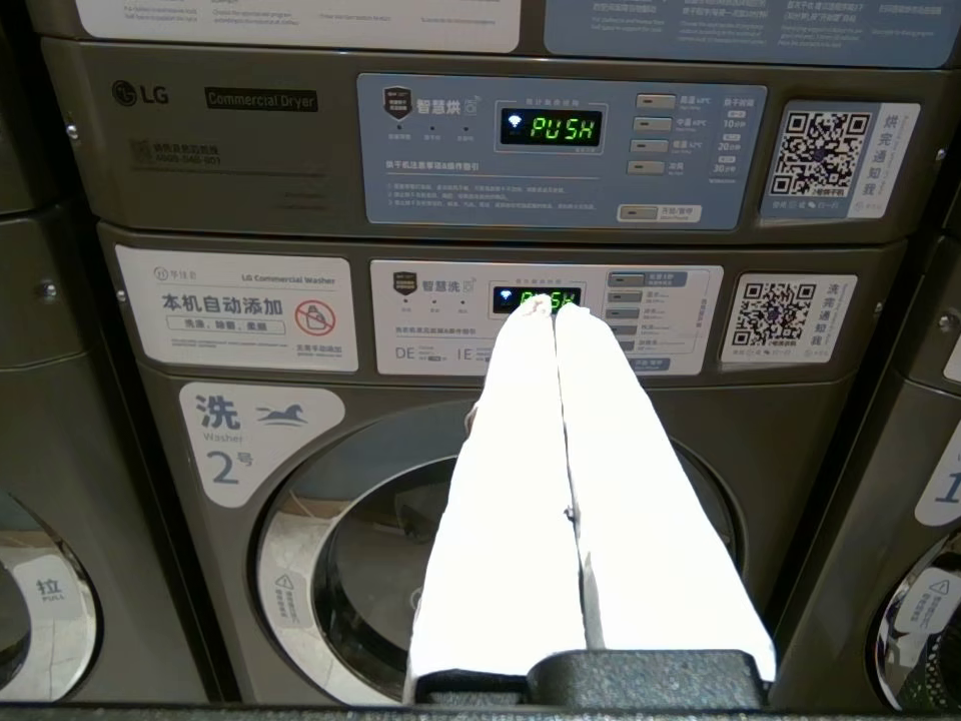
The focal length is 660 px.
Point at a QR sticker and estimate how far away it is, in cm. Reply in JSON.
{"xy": [824, 136], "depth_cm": 47.1}
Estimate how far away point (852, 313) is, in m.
0.553
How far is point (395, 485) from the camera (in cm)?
64.0
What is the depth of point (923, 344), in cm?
57.7
